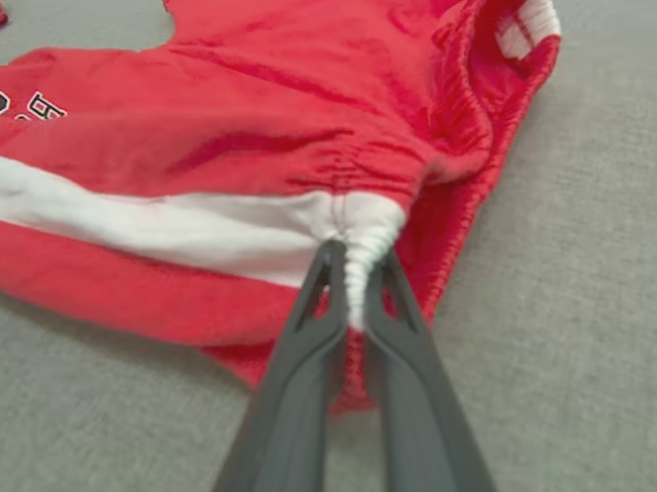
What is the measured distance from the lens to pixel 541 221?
0.17m

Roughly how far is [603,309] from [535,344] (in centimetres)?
2.4

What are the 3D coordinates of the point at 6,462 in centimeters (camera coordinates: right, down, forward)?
(-8.9, 6.0, 14.2)

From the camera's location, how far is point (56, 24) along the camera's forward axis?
398 mm

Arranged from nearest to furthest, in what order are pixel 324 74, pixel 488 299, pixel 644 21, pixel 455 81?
pixel 488 299, pixel 455 81, pixel 324 74, pixel 644 21

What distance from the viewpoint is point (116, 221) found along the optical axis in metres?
0.15

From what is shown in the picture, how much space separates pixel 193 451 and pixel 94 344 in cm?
5.2

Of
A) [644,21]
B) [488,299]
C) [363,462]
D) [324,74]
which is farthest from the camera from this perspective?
[644,21]

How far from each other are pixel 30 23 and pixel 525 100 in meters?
0.41

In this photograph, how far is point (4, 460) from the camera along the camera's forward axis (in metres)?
0.14

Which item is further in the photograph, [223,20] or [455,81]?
[223,20]

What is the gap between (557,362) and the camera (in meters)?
0.13

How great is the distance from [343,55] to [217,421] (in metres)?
0.17

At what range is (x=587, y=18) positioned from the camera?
0.28 meters

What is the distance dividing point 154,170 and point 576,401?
0.455 ft

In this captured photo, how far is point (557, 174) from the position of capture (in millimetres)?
180

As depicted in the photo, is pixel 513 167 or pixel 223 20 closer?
pixel 513 167

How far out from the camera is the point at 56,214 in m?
0.16

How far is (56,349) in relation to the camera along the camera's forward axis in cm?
16.3

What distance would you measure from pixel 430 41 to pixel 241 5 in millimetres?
148

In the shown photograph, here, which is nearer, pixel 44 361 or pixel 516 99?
pixel 44 361

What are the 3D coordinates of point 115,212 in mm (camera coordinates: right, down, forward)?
(-64, -10, 154)

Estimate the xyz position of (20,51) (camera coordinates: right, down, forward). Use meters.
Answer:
(-0.221, -0.140, 0.362)
